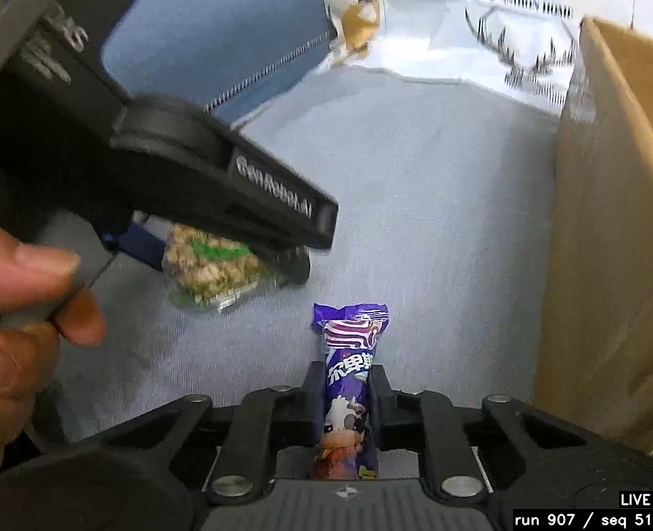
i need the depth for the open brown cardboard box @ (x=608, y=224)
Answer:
Close to 0.116 m.
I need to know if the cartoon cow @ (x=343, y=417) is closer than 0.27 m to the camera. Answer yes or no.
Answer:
Yes.
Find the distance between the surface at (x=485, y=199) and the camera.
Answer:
It's roughly 0.265 m from the lens.
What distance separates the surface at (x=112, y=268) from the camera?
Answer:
0.257 m or so.
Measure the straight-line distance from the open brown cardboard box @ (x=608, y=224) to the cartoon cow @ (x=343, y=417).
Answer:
About 0.118 m, straight-line.
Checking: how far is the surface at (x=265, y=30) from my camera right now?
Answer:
0.371 m or so.
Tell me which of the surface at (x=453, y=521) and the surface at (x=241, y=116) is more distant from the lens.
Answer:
The surface at (x=241, y=116) lies farther out.
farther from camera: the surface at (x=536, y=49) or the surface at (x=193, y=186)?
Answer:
The surface at (x=536, y=49) sits farther back.
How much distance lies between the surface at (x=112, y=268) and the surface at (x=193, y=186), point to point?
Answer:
Straight line: 0.191 m.
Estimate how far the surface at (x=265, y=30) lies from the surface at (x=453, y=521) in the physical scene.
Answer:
Estimated: 0.449 m.
